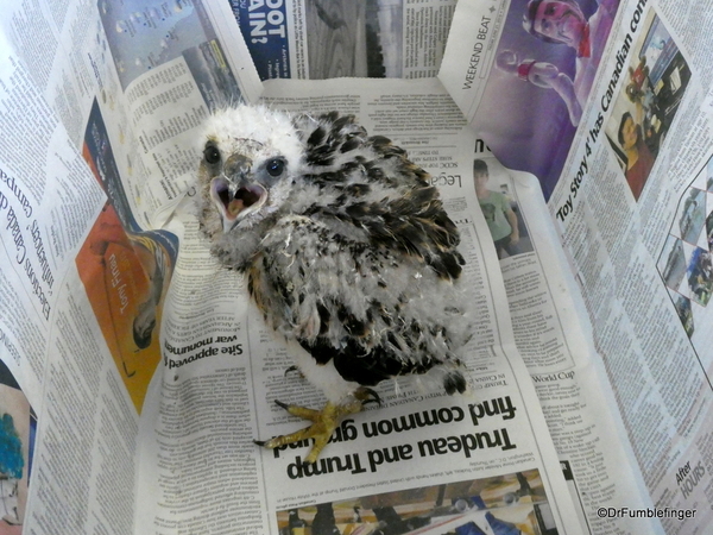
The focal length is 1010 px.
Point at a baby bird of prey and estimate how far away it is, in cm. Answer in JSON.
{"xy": [335, 252], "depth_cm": 60.8}
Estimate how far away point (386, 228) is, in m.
0.62
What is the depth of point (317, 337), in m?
0.62
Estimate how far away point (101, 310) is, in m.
0.68
